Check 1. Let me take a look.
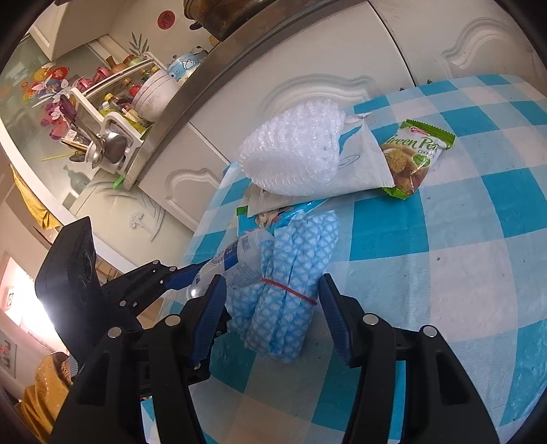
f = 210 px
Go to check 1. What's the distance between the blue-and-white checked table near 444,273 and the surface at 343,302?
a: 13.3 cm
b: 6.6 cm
b
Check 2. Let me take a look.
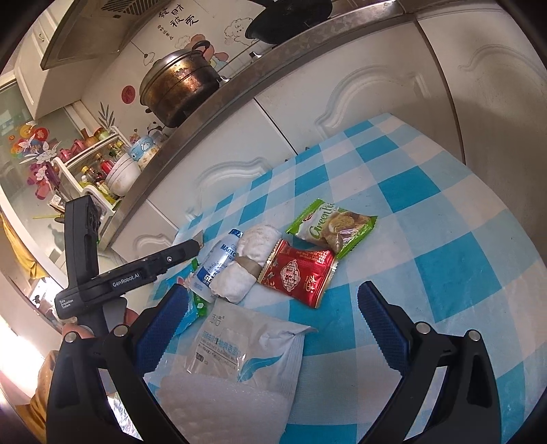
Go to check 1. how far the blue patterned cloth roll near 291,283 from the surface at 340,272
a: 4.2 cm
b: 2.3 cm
a
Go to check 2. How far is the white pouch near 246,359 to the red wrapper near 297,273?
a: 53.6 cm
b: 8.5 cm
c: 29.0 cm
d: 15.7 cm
b
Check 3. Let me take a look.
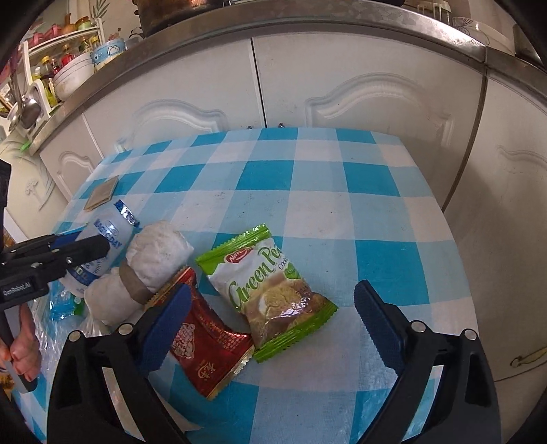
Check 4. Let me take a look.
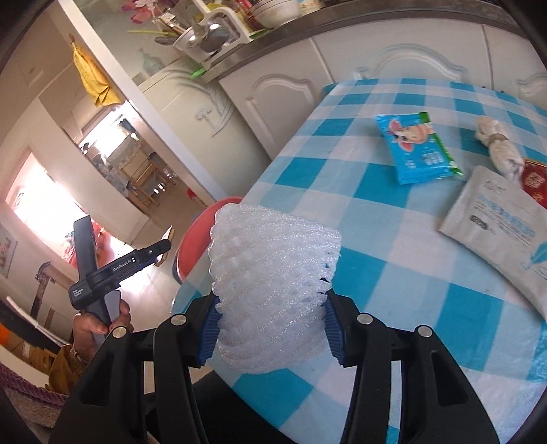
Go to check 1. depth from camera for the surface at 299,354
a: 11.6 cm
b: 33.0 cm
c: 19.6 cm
a
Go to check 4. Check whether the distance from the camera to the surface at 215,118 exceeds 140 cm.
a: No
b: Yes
a
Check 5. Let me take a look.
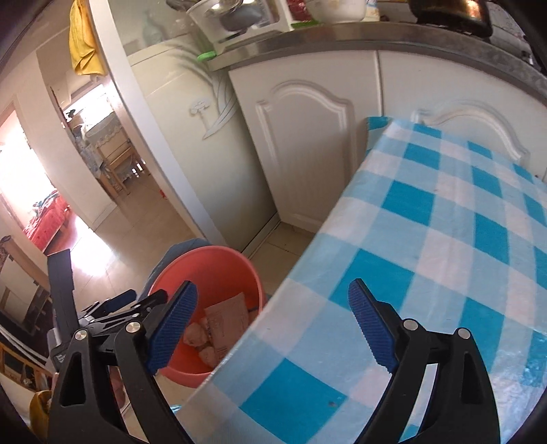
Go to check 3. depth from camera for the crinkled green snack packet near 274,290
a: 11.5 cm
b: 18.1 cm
a
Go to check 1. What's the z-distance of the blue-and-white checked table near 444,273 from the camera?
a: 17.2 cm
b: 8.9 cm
b
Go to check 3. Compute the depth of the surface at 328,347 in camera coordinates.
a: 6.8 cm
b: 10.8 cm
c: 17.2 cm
b
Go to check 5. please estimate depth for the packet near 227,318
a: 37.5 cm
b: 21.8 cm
a
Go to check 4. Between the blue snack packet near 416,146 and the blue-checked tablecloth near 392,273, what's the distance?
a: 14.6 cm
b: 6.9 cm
a
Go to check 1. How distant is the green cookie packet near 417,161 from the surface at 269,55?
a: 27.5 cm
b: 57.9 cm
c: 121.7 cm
a
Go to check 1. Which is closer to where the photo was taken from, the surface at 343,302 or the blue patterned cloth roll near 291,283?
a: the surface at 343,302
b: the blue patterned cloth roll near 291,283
a
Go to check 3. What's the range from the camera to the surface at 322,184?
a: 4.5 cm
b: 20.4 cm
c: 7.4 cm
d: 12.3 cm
b
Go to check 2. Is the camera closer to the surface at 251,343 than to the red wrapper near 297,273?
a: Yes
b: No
a
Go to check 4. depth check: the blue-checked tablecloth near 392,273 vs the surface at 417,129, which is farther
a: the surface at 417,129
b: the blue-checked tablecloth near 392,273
a
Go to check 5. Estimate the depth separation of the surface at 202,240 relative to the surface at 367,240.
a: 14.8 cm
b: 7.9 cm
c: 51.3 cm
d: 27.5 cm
d
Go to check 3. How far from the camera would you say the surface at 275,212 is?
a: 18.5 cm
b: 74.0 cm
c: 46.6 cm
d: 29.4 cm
a
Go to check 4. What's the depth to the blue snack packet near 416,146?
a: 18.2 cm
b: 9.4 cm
a
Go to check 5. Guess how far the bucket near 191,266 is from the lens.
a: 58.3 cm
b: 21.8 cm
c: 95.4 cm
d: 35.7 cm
d
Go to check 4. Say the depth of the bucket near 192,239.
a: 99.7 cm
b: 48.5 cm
b
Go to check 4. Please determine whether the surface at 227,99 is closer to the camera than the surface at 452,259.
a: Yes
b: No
b
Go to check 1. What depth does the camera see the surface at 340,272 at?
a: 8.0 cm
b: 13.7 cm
b
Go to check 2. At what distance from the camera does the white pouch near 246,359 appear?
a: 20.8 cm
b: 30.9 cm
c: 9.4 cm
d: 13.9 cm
d
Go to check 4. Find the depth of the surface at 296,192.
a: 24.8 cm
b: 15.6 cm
a
